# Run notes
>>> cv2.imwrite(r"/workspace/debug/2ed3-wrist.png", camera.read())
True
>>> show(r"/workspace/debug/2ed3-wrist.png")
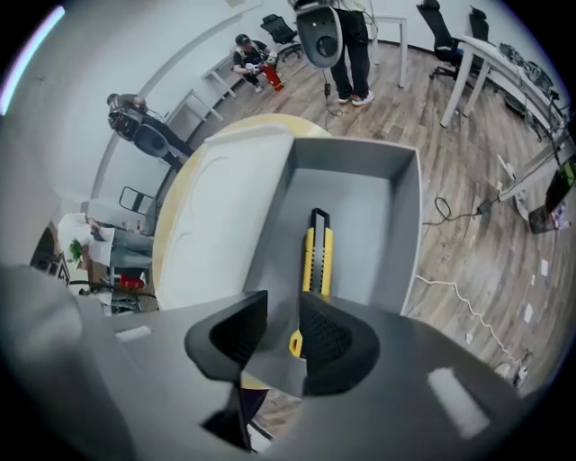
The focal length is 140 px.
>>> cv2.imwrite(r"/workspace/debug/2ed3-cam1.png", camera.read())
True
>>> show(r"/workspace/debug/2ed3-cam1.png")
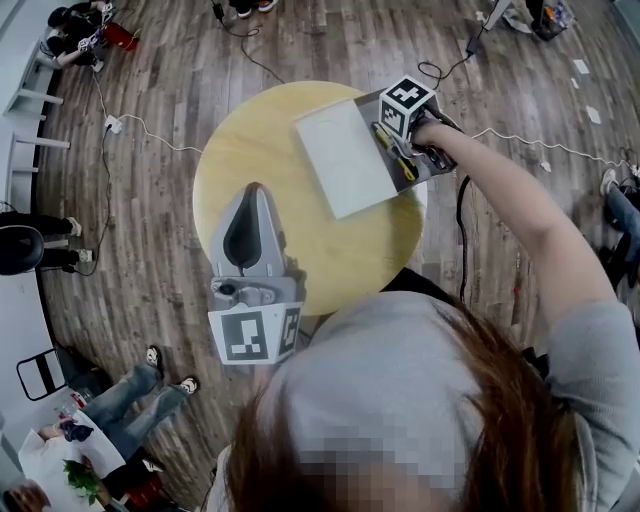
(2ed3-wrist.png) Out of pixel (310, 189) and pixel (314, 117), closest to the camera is pixel (310, 189).
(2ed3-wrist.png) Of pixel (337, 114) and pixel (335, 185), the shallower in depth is pixel (335, 185).
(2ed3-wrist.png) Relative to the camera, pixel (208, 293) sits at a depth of 0.113 metres.
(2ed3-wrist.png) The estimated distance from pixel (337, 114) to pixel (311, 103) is 0.353 metres.
